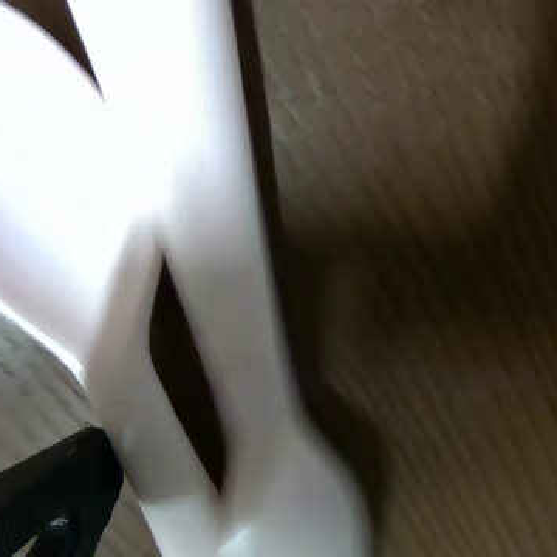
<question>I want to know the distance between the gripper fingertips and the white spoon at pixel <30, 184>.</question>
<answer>approx 72 mm</answer>
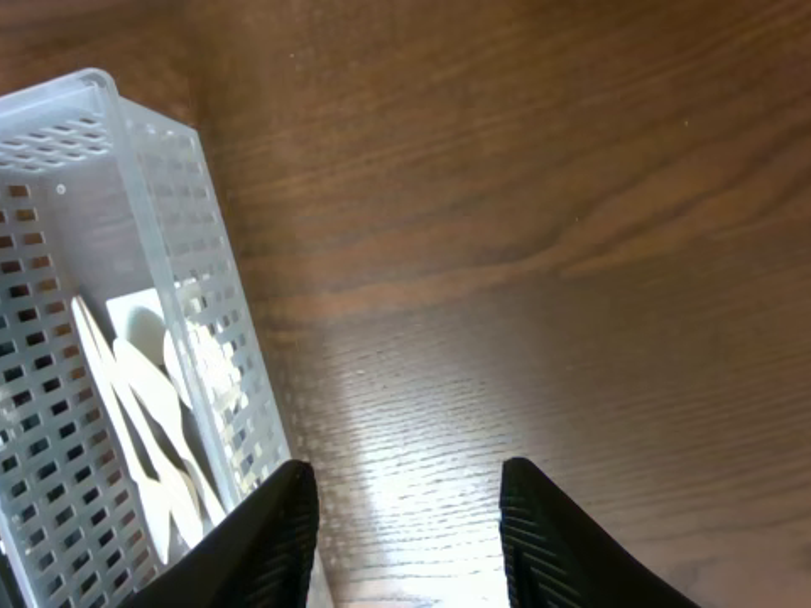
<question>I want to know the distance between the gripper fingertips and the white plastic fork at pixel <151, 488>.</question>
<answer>approx 295 mm</answer>
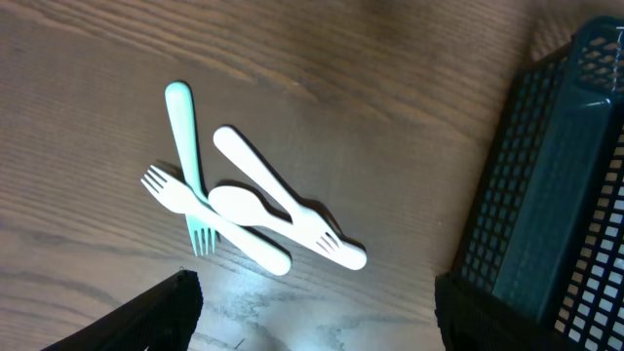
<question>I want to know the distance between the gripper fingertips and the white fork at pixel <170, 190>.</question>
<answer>approx 230 mm</answer>
